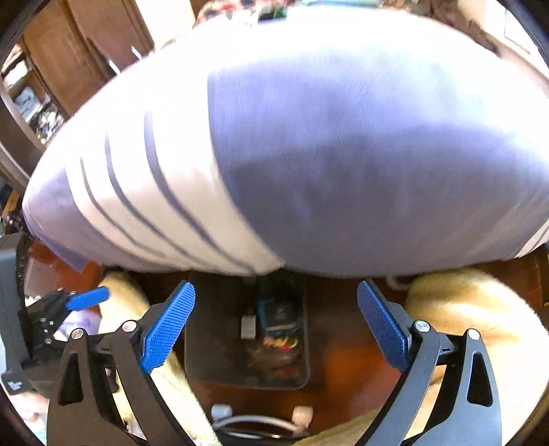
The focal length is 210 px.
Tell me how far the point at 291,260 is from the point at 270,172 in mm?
117

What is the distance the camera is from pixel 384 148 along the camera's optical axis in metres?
0.095

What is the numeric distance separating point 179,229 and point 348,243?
0.144 meters

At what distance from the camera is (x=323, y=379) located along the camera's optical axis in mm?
392

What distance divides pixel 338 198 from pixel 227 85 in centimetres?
9.3

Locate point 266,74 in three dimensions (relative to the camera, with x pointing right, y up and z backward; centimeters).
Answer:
(-0.4, 8.4, -9.5)

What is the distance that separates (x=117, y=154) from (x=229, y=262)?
0.165 metres

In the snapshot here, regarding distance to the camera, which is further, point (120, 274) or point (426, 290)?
point (120, 274)

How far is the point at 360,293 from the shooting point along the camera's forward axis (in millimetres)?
107

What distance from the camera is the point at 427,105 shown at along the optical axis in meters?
0.079

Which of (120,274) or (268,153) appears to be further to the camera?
(120,274)

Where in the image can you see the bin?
[206,329]

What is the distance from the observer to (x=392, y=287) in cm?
46.5

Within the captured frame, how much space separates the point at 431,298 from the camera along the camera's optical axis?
252 millimetres

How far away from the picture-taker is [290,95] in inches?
3.75

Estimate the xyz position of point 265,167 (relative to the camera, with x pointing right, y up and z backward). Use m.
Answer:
(-0.005, 0.032, -0.113)

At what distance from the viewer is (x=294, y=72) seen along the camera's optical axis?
93mm

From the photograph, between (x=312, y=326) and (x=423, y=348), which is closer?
(x=423, y=348)
